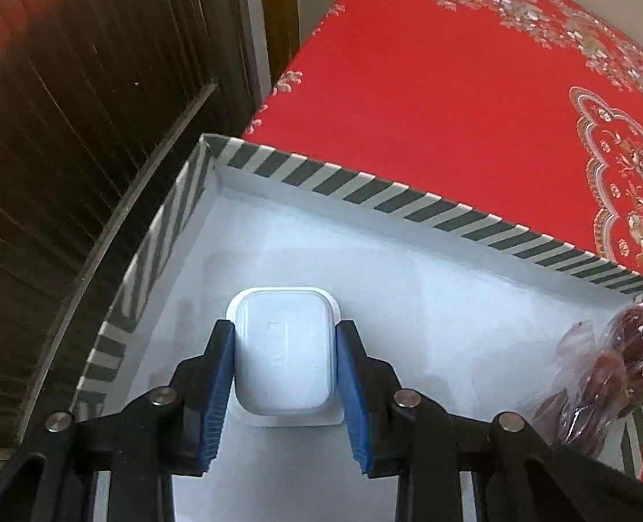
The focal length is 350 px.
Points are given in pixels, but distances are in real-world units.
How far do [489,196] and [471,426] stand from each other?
13.0 centimetres

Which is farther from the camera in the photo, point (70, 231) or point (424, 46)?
point (70, 231)

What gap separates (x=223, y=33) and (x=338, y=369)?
1.741 ft

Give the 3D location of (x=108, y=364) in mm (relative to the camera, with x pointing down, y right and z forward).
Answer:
(37, -72, 102)

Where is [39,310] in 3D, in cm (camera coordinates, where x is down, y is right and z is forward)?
(6.0, -30.3, 29.2)

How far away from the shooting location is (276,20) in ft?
1.667

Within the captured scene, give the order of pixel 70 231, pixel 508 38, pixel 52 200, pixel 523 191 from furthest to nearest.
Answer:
pixel 70 231 > pixel 52 200 > pixel 508 38 > pixel 523 191

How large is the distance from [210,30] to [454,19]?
1.139 ft

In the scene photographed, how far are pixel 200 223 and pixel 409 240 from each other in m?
0.089

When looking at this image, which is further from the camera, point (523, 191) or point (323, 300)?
point (523, 191)

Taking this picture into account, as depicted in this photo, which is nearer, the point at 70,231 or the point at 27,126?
the point at 27,126

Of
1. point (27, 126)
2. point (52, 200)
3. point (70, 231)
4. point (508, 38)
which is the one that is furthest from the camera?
point (70, 231)

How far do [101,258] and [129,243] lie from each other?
5.3 cm

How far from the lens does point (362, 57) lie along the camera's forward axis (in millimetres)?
209

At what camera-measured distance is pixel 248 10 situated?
461 mm

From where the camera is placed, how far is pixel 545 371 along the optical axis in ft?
0.436

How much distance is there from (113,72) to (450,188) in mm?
344

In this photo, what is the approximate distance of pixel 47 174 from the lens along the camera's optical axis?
0.254 metres

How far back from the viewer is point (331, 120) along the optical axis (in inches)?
7.21

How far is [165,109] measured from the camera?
0.399m

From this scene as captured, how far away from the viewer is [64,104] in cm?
24.1

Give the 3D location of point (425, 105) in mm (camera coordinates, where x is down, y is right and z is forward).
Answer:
(-93, 65, 193)

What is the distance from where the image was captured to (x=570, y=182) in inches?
7.05
